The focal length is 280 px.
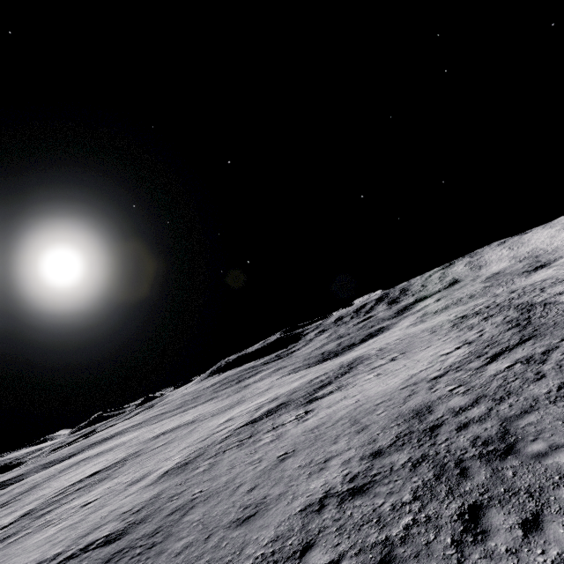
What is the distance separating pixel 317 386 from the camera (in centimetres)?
2598

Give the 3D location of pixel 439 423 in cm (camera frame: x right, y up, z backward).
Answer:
(568, -511, -1018)

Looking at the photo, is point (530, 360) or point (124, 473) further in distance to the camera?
point (124, 473)

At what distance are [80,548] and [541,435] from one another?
18664mm

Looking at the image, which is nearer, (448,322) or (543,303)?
(543,303)

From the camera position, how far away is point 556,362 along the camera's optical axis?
429 inches

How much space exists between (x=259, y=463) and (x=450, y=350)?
14165 millimetres

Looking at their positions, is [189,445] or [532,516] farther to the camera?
[189,445]

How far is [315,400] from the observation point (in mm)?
21047

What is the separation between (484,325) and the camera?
2219 centimetres

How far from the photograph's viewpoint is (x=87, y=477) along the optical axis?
29781mm

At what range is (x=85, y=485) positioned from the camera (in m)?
26.3

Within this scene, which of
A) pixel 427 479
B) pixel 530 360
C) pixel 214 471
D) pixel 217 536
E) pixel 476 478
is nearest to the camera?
pixel 476 478

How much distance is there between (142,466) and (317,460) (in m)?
20.3

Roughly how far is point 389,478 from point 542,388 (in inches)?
244

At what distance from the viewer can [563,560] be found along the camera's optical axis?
15.1ft

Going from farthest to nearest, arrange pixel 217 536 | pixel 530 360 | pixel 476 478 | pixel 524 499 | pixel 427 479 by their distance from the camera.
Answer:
pixel 530 360 > pixel 217 536 > pixel 427 479 > pixel 476 478 > pixel 524 499

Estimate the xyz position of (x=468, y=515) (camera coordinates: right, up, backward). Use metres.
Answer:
(4.05, -5.06, -6.12)

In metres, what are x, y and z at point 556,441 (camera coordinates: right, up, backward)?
(6.84, -3.97, -7.03)

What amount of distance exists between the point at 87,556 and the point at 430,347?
2337cm

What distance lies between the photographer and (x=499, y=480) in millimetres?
6633

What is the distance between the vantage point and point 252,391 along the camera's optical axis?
147 ft

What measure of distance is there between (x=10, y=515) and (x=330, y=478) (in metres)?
37.4
